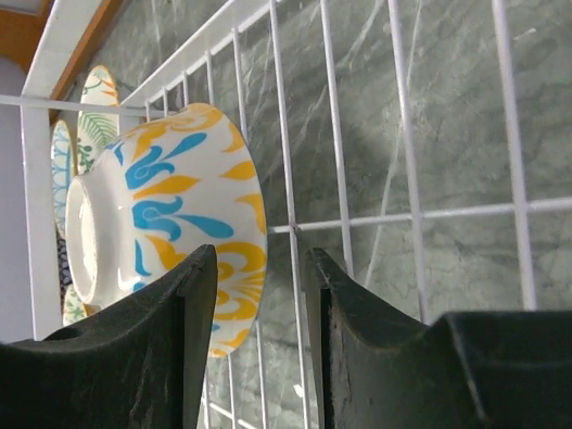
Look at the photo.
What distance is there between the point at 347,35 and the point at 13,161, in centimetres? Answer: About 71.5 cm apart.
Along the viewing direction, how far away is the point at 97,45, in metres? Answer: Looks like 0.472 m.
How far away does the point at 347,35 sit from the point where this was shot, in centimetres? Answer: It's 18.8 cm away.
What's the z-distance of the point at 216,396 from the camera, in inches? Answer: I'd estimate 11.9 in.
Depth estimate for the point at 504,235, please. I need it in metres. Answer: 0.140 m or so.
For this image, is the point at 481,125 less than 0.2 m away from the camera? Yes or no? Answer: yes
